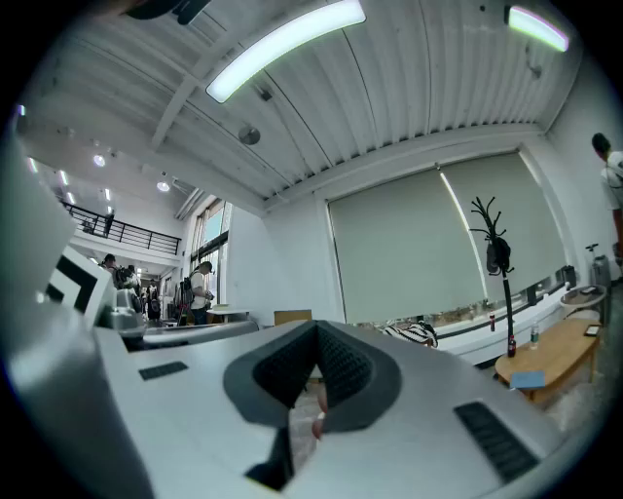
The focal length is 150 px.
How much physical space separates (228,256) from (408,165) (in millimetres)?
3809

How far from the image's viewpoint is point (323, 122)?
1.392m

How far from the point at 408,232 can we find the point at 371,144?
1.318 meters

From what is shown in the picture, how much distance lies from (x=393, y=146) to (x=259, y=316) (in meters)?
3.329

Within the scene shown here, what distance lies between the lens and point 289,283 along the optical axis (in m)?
2.116

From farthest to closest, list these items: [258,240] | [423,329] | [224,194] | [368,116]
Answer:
[258,240], [224,194], [368,116], [423,329]

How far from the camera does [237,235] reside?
306.5 centimetres

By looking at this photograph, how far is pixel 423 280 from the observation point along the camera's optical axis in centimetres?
148.6

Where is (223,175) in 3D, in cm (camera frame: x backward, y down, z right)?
(-191.2, -112.2, -140.2)

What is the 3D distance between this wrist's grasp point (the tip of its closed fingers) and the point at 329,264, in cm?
180.8

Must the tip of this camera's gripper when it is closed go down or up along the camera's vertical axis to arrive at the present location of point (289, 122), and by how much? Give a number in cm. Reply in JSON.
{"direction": "up", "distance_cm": 148.0}

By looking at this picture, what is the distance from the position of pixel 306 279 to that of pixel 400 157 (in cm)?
219.4

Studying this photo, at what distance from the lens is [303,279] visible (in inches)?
79.96

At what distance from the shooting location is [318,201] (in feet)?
7.304

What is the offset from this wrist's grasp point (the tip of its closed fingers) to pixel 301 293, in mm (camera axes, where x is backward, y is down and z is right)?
(-1881, 573, -179)

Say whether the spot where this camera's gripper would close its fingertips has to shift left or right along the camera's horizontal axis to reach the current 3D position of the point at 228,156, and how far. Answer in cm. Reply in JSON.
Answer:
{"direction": "left", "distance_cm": 115.5}

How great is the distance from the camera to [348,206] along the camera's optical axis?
2.153 meters

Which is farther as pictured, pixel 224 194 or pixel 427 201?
pixel 224 194

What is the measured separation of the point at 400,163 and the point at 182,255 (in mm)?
7466

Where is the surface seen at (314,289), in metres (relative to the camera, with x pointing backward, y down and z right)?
(-1.910, 0.546, 0.004)

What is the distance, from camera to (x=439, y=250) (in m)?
1.458

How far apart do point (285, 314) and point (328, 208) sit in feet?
5.726

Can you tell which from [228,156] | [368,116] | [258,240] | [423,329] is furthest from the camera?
[258,240]

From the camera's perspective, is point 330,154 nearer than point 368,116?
No

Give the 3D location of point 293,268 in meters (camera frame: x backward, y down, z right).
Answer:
(-2.152, 0.292, -0.314)

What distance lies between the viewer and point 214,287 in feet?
12.054

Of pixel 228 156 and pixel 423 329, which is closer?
pixel 423 329
